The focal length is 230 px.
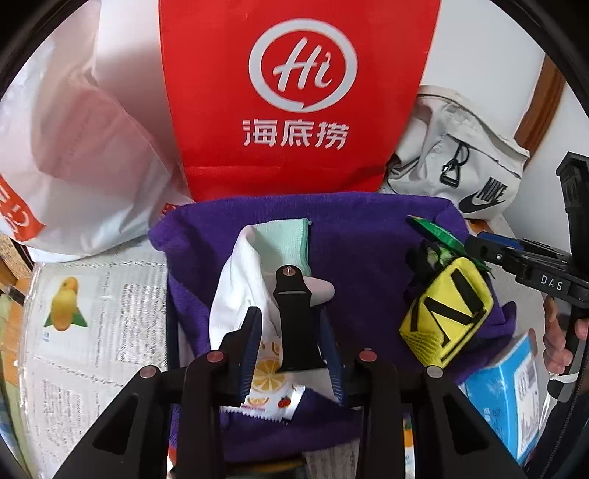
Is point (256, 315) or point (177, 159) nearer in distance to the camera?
point (256, 315)

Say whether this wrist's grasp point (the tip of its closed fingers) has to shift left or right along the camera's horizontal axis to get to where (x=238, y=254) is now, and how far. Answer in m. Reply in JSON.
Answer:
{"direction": "left", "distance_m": 0.038}

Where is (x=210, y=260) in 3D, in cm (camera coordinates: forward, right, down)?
(19.4, -7.2, 0.4)

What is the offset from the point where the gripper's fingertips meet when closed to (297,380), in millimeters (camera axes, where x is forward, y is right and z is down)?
(0, 5, 45)

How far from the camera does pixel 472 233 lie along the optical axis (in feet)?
0.950

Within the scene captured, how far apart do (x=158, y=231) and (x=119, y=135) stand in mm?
97

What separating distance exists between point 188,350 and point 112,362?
0.272 feet

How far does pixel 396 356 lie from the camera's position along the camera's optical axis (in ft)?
0.561

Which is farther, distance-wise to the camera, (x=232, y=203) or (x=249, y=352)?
(x=232, y=203)

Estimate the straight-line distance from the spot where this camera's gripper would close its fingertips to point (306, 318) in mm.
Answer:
21

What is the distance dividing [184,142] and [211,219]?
0.265 ft

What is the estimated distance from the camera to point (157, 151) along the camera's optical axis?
0.184 m

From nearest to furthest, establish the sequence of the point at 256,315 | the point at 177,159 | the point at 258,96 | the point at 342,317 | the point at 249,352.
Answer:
the point at 249,352 < the point at 256,315 < the point at 258,96 < the point at 342,317 < the point at 177,159

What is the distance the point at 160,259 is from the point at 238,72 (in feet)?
0.606

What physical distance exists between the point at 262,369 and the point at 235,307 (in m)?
0.049

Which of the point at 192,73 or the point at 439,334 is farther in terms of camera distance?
the point at 439,334

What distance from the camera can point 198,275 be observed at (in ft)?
0.571

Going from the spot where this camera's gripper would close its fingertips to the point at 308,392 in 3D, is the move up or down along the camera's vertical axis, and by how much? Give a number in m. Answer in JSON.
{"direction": "down", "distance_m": 0.067}

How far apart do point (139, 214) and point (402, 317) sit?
0.274 meters

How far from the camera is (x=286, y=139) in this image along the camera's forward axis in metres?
0.187

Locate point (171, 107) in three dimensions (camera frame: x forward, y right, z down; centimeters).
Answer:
(14.4, -10.3, -12.8)

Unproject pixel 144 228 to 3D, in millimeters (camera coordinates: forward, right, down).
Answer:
(194, -148, -28)

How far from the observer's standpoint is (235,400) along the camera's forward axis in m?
0.064

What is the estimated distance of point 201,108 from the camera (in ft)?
0.493

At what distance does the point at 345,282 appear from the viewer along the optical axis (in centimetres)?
20.6

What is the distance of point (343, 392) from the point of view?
6.5 cm

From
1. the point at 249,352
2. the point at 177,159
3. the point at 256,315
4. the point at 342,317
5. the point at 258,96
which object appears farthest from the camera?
the point at 177,159
